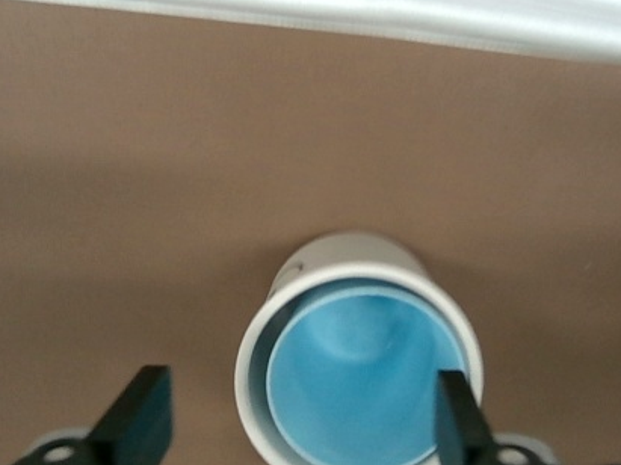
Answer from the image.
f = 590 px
> Sideways distance, fingertips to the blue cup at (358, 384) (inches)? Tell me briefly.
It's 0.7 in to the right.
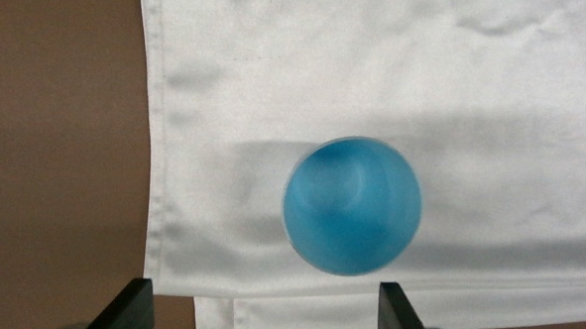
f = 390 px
> Sideways distance, fingertips to the cup at (353, 207) (inches)? Tell me briefly.
It's 2.2 in to the right.
